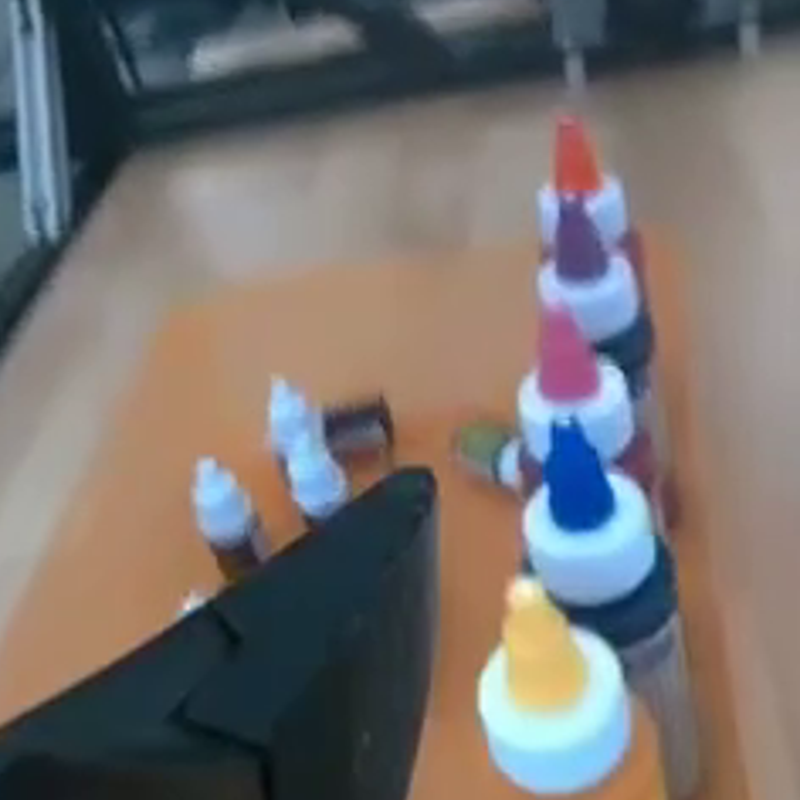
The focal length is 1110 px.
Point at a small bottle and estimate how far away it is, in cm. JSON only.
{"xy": [567, 730], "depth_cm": 19.0}
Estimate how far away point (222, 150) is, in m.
0.693
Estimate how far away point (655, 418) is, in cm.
32.8
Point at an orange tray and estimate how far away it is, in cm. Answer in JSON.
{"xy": [411, 330], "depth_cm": 41.2}
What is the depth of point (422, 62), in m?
0.691
